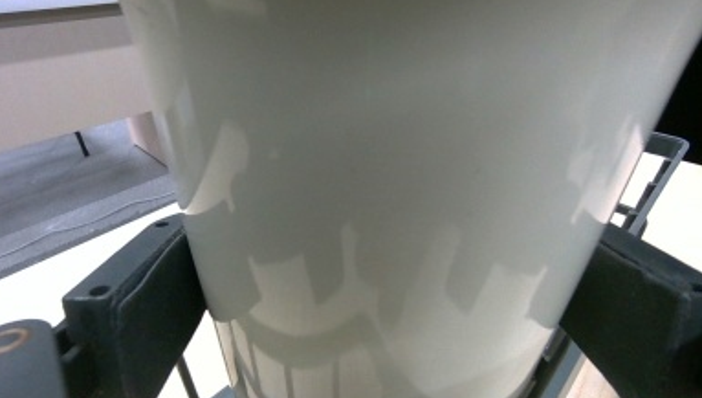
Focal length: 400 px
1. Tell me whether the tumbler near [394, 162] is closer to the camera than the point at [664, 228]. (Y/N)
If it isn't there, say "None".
Y
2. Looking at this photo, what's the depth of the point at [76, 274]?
Roughly 26.0 centimetres
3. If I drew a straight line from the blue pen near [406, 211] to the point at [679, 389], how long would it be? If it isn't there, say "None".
None
